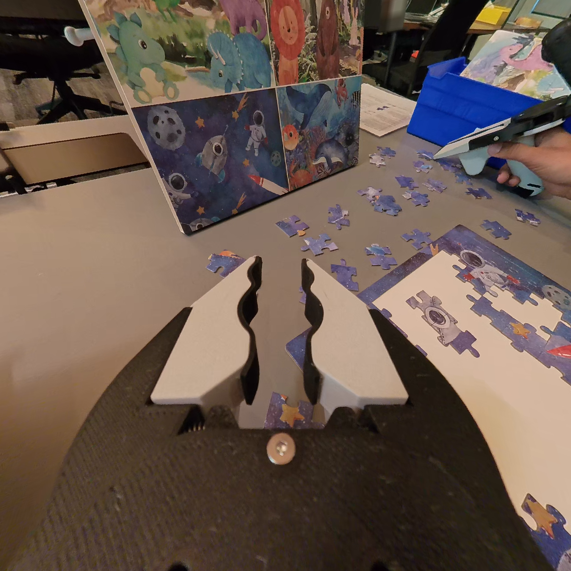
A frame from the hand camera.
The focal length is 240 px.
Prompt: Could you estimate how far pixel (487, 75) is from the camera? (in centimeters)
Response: Roughly 48.6 centimeters.

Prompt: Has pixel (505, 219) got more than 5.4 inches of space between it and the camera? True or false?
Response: True.

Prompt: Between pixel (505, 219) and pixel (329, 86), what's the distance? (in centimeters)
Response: Around 30.7 centimeters.

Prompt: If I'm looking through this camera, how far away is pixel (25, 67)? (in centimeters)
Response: I'd say 128.6 centimeters.

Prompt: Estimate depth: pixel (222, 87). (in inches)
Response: 8.8 inches.

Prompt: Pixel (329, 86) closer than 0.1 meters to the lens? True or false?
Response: False.

